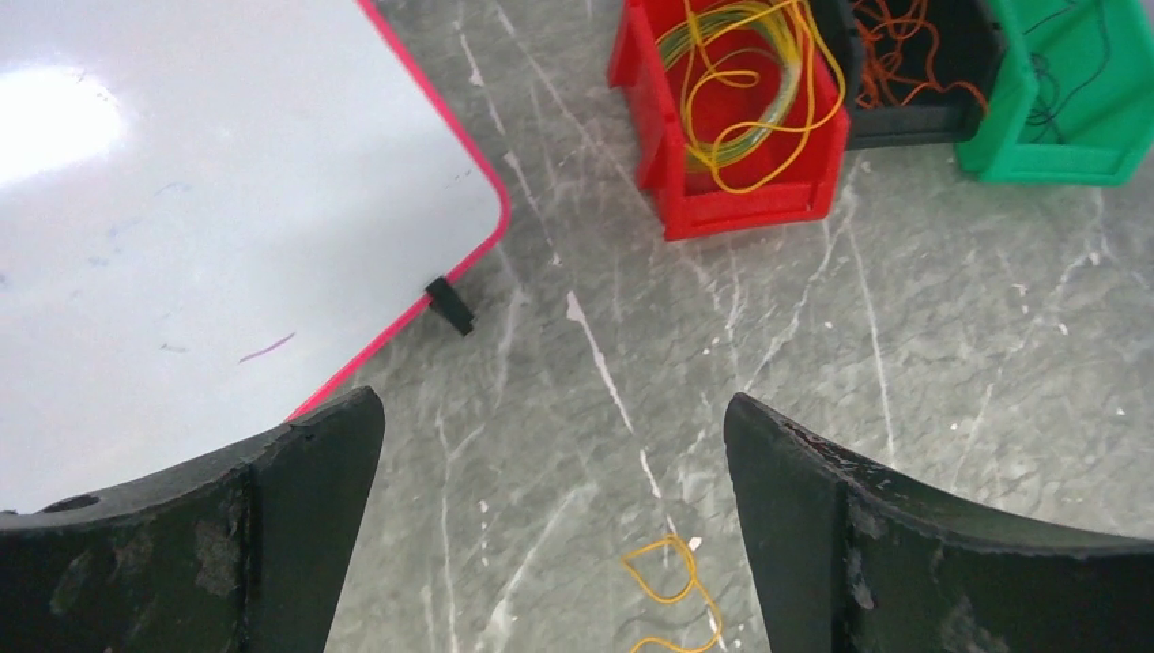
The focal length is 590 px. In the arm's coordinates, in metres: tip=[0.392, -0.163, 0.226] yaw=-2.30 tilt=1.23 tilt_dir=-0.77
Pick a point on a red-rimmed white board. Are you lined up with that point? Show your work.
Red-rimmed white board: at (251, 187)
Going straight down, the gripper lands at: (520, 479)
Gap right in the image ~ -0.139 m
Gap up in the image ~ 0.124 m
Image right, in the arm's axes = (cos(yaw), sin(yaw)) = (cos(-2.30), sin(-2.30)) = (-0.666, -0.746)
Image up, in the arm's axes = (-sin(yaw), cos(yaw)) = (0.746, -0.666)
Move = gap right * image right + gap up * image up = -0.139 * (-0.666, -0.746) + 0.124 * (0.746, -0.666) = (0.185, 0.021) m
Goal = tip + move = (0.392, -0.163) + (0.185, 0.021) = (0.577, -0.142) m
Length of the move = sqrt(0.185**2 + 0.021**2) = 0.186 m
Lined up (within 0.02 m)? 0.186 >= 0.02, so no
